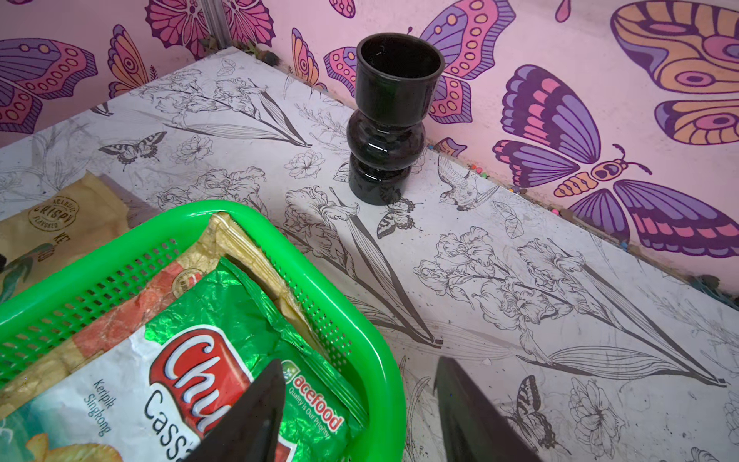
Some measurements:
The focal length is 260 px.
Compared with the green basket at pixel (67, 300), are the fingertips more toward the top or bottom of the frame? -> bottom
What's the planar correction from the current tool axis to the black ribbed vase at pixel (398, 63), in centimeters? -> right 3.9 centimeters, up 11.2 centimeters
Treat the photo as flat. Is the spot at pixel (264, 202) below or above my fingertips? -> above
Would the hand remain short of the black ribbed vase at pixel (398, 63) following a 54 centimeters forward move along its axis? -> no
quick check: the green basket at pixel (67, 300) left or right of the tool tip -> left
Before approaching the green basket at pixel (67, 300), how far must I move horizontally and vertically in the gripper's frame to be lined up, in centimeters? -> left 22.4 centimeters, down 4.6 centimeters
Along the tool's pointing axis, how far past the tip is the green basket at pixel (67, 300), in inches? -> 3.4 inches
